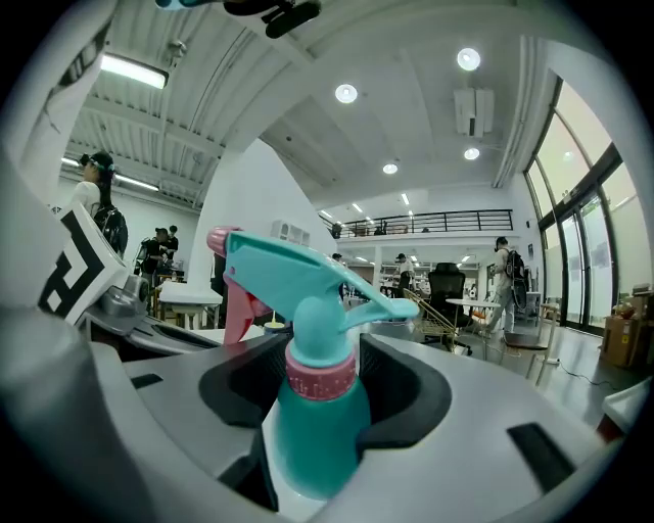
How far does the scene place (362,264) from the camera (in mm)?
6442

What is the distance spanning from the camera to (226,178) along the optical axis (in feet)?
5.680

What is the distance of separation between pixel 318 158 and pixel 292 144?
1174 mm

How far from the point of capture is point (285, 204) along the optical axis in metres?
3.410

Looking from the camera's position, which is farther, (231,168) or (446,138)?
(446,138)

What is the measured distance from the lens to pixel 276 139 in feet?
15.641

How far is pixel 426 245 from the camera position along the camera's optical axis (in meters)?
4.768

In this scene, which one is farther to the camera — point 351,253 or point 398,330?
point 351,253

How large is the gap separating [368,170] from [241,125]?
562.1 centimetres

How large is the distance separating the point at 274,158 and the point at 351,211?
4793 mm

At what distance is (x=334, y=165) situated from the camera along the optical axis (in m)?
5.918

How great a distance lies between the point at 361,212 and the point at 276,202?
4.825m

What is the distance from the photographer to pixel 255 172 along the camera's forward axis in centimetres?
272.5

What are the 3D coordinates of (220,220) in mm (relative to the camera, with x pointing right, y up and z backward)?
(-1317, 486, -1683)

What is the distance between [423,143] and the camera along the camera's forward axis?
13.051 feet

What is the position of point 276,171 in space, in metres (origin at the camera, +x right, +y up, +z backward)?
(-1.133, 2.020, -3.184)
